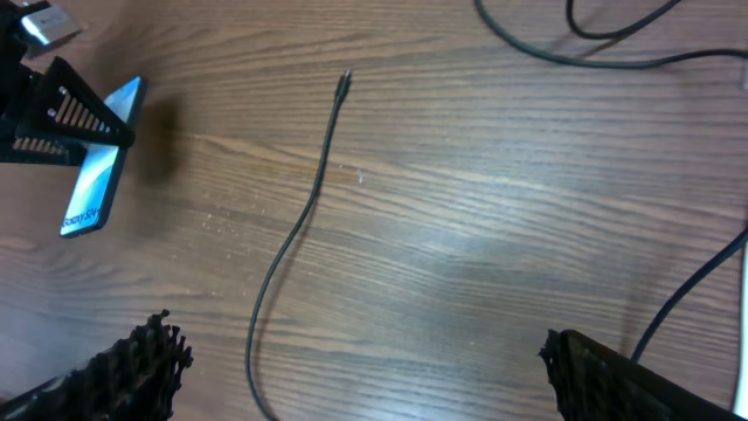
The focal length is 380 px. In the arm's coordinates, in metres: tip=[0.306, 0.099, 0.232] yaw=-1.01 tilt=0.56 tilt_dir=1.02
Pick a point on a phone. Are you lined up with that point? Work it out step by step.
Phone: pixel (91, 199)
Spot straight below the gripper: (446, 267)
Offset right in the picture ~ -0.294 m
Offset up in the picture ~ 0.057 m
Picture right, in the arm's axes = (cos(yaw), sin(yaw)) = (cos(-1.01), sin(-1.01)) = (0.532, -0.847)
Picture up, in the arm's axes = (-sin(yaw), cos(yaw)) = (0.847, 0.532)
Move = offset right * picture right + offset up * picture up = -0.294 * (0.532, -0.847) + 0.057 * (0.847, 0.532) = (-0.108, 0.279) m
Goal = tip + move = (0.306, 0.099) + (-0.108, 0.279) = (0.198, 0.378) m
Length of the move = sqrt((-0.108)**2 + 0.279**2) = 0.299 m
Lined up (within 0.02 m)? 0.299 >= 0.02, so no
